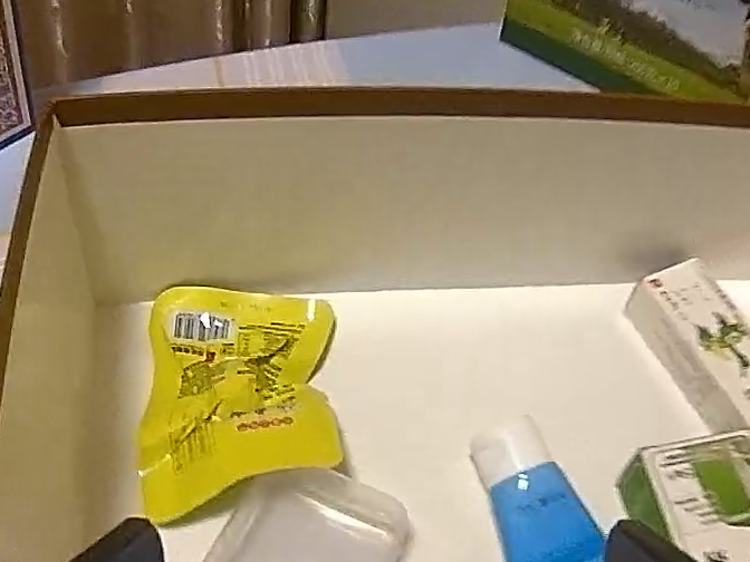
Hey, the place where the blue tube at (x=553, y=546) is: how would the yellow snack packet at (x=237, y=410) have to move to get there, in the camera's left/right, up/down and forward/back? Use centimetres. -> Right 12.0 centimeters; down 5.0 centimeters; back 1.7 centimeters
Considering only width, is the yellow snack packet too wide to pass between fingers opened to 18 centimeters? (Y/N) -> N
